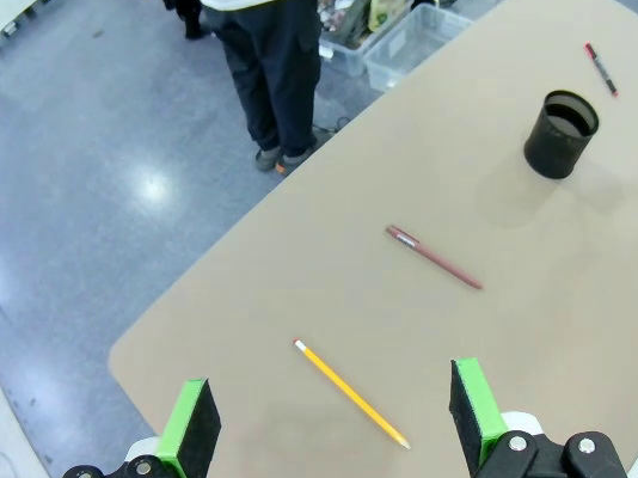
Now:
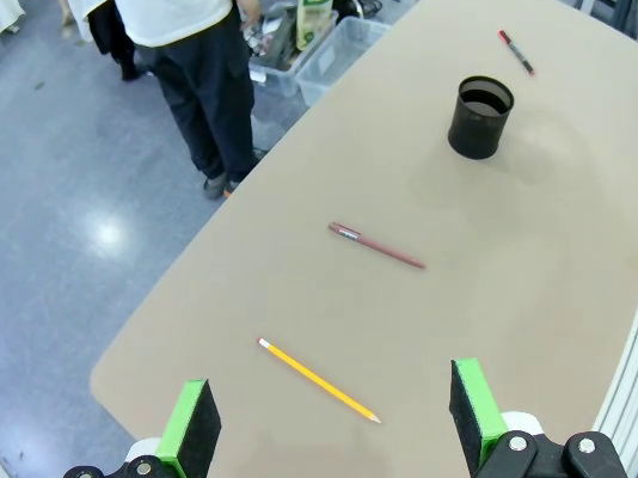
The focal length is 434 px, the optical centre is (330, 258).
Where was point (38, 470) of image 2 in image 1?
[47, 418]
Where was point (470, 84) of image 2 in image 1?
[556, 97]
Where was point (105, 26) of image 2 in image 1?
out of view
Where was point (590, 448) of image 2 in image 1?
on the gripper
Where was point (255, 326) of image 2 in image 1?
[290, 324]
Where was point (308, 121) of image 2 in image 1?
[377, 111]
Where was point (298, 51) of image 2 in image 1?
[368, 32]
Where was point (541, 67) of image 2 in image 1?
[624, 89]
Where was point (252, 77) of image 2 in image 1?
[320, 52]
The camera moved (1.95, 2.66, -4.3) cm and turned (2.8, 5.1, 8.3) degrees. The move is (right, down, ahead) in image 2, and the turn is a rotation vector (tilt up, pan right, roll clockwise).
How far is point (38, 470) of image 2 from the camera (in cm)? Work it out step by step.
In image 1: (47, 418)
Lens distortion: too large to triangulate
Depth ≈ 130.9 cm
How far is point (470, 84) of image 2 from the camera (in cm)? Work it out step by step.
In image 1: (556, 97)
Lens distortion: too large to triangulate
Depth ≈ 57.8 cm
